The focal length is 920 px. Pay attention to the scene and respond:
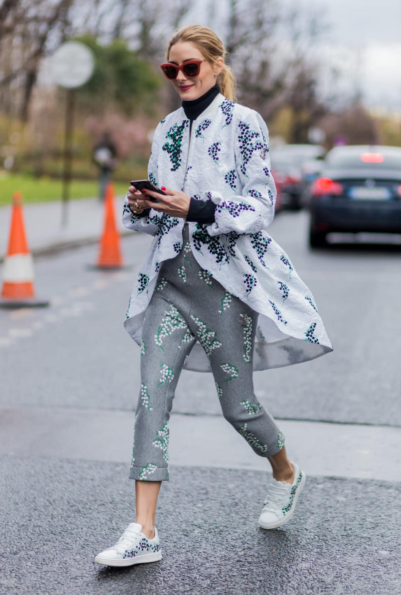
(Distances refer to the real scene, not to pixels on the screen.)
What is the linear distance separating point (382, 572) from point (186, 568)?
653 mm

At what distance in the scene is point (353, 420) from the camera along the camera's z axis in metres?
5.00

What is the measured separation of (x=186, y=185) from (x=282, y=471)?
116 centimetres

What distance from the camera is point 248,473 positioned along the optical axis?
13.5ft

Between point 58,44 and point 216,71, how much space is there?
42.4 meters

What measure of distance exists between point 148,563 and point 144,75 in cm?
3677

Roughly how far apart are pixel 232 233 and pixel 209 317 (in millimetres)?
297

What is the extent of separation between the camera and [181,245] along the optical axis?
3.15 m

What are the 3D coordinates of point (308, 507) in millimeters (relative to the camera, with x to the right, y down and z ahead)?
(436, 848, 3725)

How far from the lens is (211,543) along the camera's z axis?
131 inches

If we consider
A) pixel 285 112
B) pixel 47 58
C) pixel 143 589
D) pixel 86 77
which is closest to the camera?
pixel 143 589

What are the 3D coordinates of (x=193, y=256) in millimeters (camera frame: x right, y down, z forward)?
(-25, -139, 3145)

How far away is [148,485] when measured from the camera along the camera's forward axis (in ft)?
10.2

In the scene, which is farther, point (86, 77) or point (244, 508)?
point (86, 77)

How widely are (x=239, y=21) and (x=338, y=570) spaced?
42889 millimetres

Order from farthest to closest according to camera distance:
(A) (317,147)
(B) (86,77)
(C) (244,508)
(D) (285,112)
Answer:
(D) (285,112)
(A) (317,147)
(B) (86,77)
(C) (244,508)

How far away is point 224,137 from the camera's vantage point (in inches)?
122

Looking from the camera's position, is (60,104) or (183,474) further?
(60,104)

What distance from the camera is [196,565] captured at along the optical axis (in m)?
3.12

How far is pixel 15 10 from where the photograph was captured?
1911 centimetres

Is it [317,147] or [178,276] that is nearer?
[178,276]

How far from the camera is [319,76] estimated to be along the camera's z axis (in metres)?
63.5

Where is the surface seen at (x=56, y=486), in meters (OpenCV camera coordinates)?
(-0.61, 0.80, 3.90)
